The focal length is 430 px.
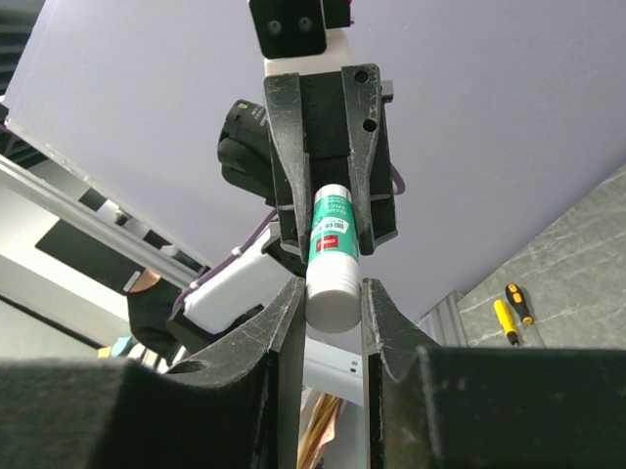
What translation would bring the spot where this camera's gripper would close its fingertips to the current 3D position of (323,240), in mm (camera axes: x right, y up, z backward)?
(-5, 16, -14)

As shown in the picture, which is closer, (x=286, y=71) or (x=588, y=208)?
(x=286, y=71)

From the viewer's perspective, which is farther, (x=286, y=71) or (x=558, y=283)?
(x=558, y=283)

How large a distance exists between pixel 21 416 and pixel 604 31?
77.7 centimetres

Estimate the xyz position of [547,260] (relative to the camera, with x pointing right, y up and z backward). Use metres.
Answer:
(0.391, -0.043, -0.671)

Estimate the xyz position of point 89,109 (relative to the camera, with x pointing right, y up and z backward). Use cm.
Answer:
(-40.0, 22.5, -80.1)

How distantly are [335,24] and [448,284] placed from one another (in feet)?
2.20

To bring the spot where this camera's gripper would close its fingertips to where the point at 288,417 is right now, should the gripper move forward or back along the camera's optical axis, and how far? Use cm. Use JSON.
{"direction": "back", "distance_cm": 4.6}

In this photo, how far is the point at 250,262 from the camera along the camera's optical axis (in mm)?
432

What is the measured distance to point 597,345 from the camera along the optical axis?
509 mm

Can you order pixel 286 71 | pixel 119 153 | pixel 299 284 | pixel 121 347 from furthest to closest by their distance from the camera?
pixel 121 347 → pixel 119 153 → pixel 286 71 → pixel 299 284

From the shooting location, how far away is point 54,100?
0.81 m

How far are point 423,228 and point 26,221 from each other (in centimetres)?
363.4

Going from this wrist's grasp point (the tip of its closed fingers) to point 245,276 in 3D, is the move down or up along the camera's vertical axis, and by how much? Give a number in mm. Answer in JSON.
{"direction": "down", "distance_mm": 25}

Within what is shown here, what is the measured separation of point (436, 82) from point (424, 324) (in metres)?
0.48

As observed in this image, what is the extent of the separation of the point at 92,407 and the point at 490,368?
31mm

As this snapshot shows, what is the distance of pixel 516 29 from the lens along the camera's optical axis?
0.59 metres

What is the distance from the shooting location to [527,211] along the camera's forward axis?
0.73m

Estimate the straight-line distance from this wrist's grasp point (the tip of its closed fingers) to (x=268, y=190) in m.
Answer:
0.22

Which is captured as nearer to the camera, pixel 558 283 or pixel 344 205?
pixel 344 205

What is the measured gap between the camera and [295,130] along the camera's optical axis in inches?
9.06

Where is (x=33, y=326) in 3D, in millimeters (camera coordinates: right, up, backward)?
(-2073, -691, -3365)

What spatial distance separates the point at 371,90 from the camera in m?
0.23

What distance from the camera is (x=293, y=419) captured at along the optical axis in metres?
0.11

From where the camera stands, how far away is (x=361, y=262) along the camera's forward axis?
83.1 centimetres

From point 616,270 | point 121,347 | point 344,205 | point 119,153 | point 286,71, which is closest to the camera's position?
point 344,205

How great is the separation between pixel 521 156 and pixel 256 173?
1.740ft
